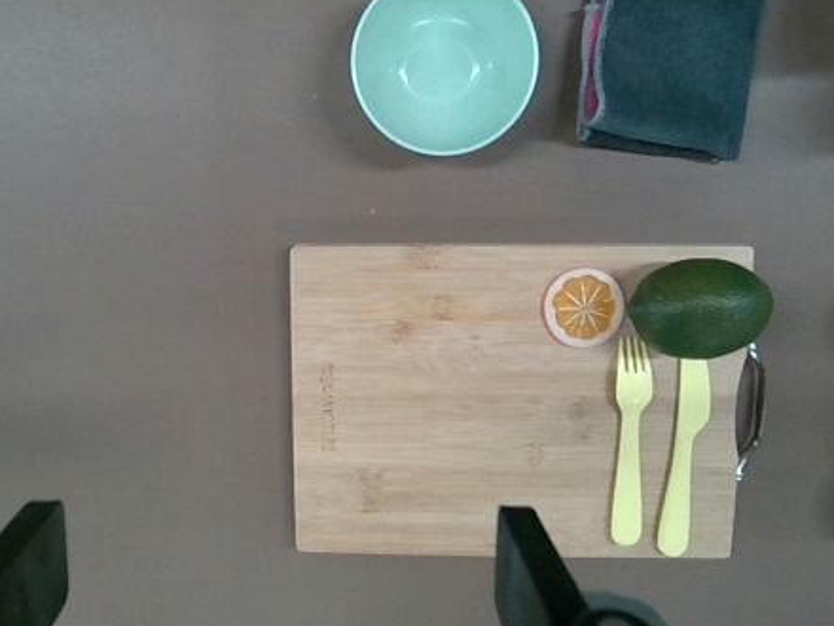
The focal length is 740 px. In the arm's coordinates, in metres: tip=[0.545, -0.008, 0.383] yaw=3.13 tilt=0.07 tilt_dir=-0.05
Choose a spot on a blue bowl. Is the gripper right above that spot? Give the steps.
Blue bowl: at (442, 65)
Spot straight below the gripper: (352, 280)
Gap right in the picture ≈ 0.065 m
Gap up in the picture ≈ 0.152 m
Picture right, in the arm's axes = (cos(yaw), sin(yaw)) = (cos(3.13), sin(3.13)) = (-1.000, 0.012)
Picture up, in the arm's axes = (-sin(yaw), cos(yaw)) = (-0.012, -1.000)
Move = gap right * picture right + gap up * picture up = 0.065 * (-1.000, 0.012) + 0.152 * (-0.012, -1.000) = (-0.067, -0.151) m
New position = tip + move = (0.545, -0.008) + (-0.067, -0.151) = (0.478, -0.159) m
Distance to move = sqrt((-0.067)^2 + (-0.151)^2) = 0.165 m
Lined up (within 0.02 m)? 0.165 >= 0.02, so no
